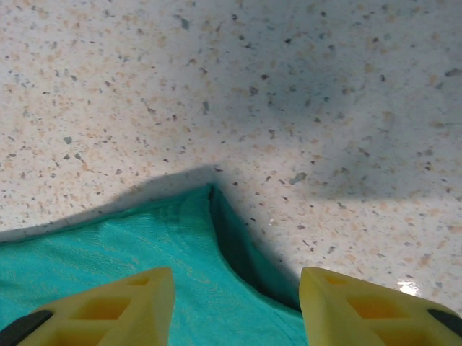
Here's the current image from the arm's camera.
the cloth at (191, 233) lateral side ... Left.
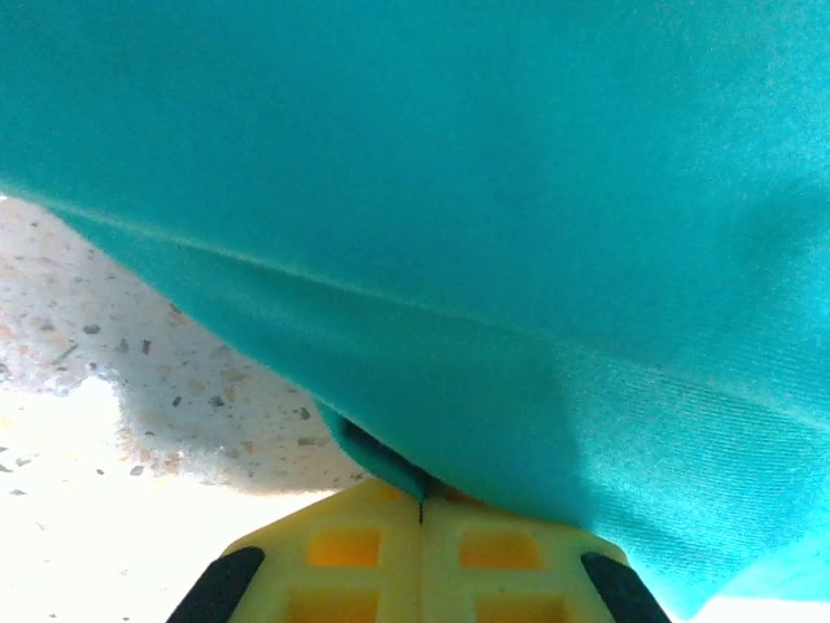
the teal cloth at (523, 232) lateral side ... Right.
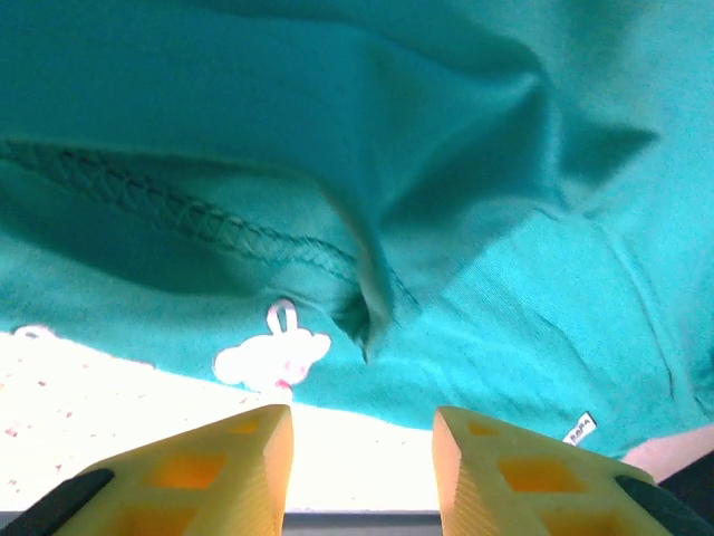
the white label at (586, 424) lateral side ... Right.
